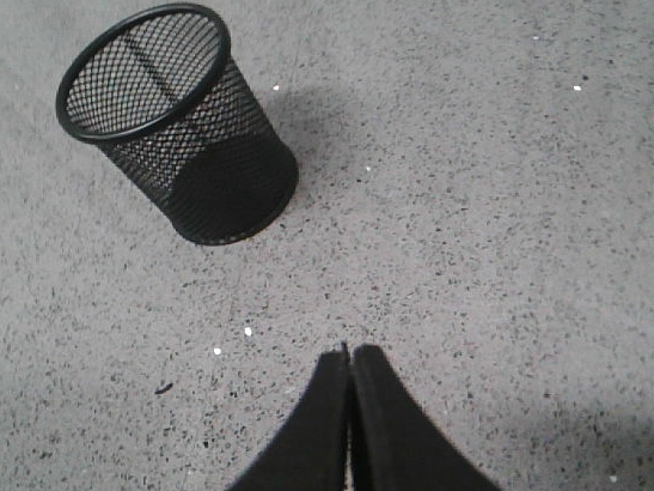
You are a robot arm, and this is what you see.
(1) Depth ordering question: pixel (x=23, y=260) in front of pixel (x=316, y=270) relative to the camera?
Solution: No.
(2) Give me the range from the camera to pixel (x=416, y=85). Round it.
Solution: 35 cm.
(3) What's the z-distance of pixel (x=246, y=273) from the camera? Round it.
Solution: 31 cm.
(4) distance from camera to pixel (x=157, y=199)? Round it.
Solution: 30 cm.
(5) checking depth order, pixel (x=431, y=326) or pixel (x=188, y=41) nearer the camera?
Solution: Pixel (x=431, y=326).
